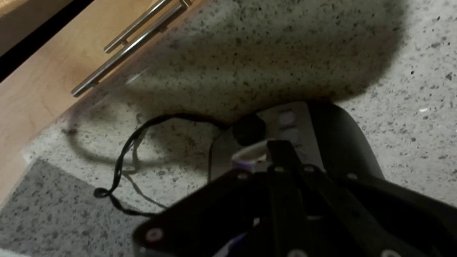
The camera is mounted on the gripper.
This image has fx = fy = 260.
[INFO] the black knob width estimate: 29 millimetres.
